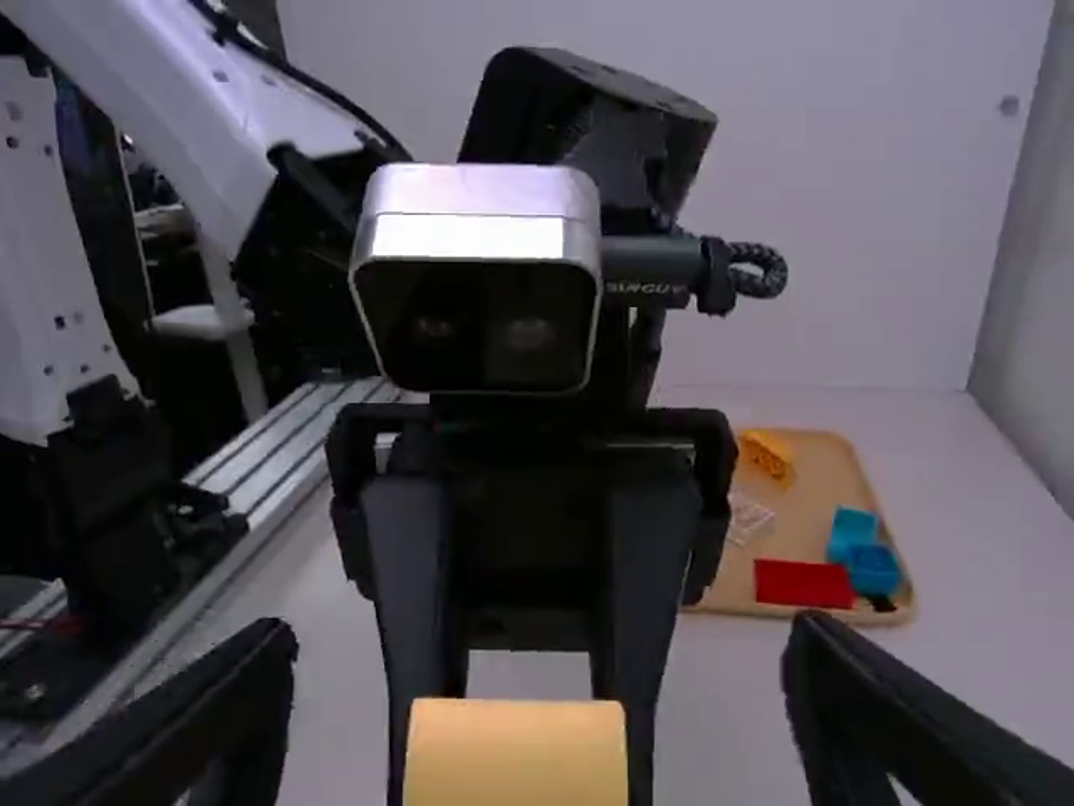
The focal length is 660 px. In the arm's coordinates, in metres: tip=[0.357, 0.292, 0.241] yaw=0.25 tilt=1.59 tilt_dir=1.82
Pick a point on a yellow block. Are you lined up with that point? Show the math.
Yellow block: pixel (517, 758)
Where the gripper would land if lowered vertically: (546, 693)
Offset right in the image ≈ -0.004 m
Offset up in the image ≈ -0.009 m
Image right, in the arm's axes = (cos(yaw), sin(yaw)) = (cos(0.25), sin(0.25)) = (0.969, 0.247)
Image up, in the arm's axes = (-sin(yaw), cos(yaw)) = (-0.247, 0.969)
Move = offset right × image right + offset up × image up = -0.004 × (0.969, 0.247) + (-0.009) × (-0.247, 0.969) = (-0.002, -0.010) m
Goal = tip + move = (0.357, 0.292) + (-0.002, -0.010) = (0.355, 0.282) m
Length of the move = √((-0.002)² + (-0.010)²) = 0.010 m
Lined up (within 0.02 m)? 0.010 < 0.02, so yes
